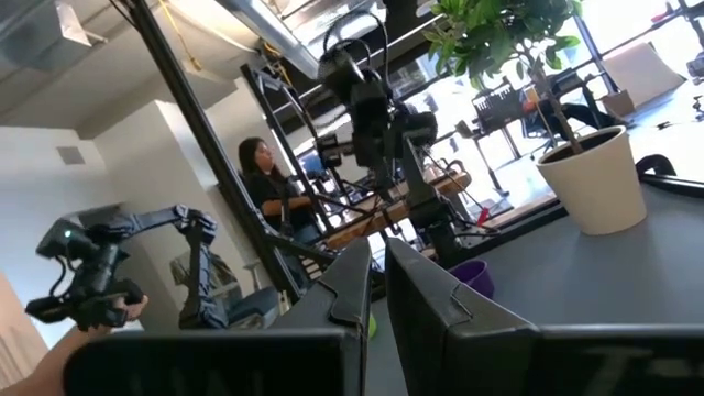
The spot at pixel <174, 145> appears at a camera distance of 4.2 meters.
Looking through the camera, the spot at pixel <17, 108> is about 3.5 meters away.
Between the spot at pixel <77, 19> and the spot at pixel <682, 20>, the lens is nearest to the spot at pixel <77, 19>.
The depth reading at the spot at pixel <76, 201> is 3.8 meters.
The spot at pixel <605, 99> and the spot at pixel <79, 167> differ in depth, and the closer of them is the spot at pixel <605, 99>.
